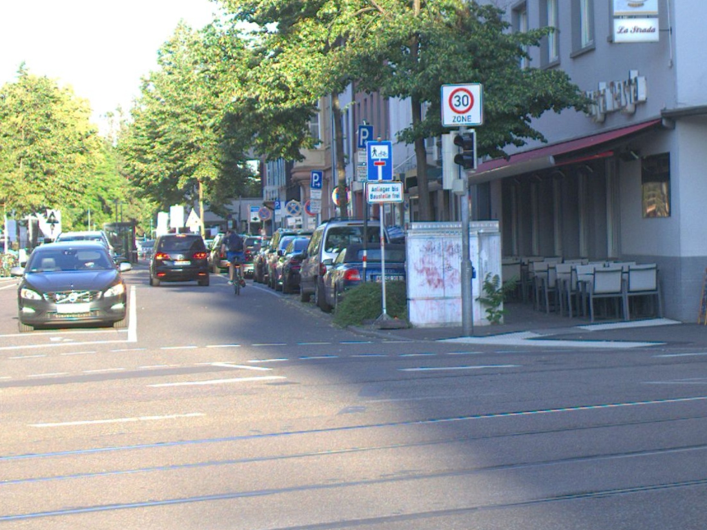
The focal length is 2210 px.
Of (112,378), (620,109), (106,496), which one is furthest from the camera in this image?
(620,109)

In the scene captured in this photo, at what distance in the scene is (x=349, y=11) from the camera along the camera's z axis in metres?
37.0

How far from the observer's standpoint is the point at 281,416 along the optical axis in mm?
17402

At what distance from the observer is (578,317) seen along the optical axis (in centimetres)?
3631

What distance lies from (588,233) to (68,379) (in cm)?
2077

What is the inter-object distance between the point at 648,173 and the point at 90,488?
1005 inches

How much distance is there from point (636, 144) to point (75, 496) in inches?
928

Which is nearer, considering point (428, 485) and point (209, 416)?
point (428, 485)

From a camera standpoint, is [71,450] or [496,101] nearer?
[71,450]

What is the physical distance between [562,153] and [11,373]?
52.5 feet

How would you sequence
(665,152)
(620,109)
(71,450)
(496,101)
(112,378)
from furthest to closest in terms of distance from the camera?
(620,109)
(665,152)
(496,101)
(112,378)
(71,450)

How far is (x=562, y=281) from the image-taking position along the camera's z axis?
132ft

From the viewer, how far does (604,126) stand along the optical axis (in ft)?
135

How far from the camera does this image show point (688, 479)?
41.8 ft

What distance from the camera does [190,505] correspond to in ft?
39.2

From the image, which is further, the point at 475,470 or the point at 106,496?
the point at 475,470

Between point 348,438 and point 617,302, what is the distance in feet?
71.9

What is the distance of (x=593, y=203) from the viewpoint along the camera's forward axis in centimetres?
4231

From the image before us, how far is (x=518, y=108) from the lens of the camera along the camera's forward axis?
36065 mm

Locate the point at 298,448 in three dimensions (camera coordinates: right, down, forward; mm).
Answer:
(-372, 1239, 14978)

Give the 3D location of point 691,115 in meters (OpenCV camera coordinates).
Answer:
(5.09, -2.25, 33.53)

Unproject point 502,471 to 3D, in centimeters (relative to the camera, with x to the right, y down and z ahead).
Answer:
(90, 125, 1343)

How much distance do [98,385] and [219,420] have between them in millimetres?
5382
